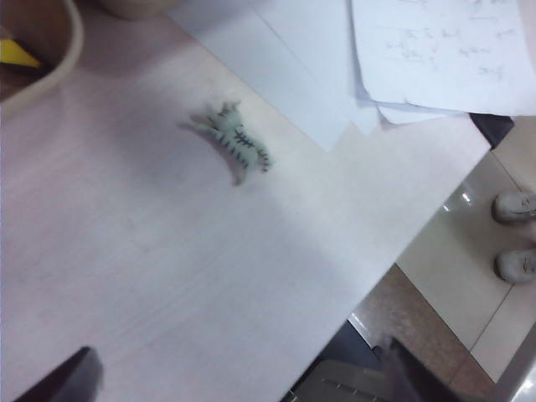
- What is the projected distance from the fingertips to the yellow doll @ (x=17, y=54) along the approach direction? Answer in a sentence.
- Along where the gripper points, the separation between its tips and the yellow doll @ (x=17, y=54) is 0.172 meters.
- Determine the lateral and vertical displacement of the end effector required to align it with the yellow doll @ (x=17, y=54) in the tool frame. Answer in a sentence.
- The end effector points straight at the yellow doll @ (x=17, y=54) after shifting 0.145 meters to the left and 0.047 meters up.
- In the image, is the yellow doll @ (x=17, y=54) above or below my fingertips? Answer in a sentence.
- In the image, the yellow doll @ (x=17, y=54) is above the fingertips.
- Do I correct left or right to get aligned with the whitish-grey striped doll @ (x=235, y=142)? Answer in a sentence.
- Relative to the end effector, the whitish-grey striped doll @ (x=235, y=142) falls on the left.
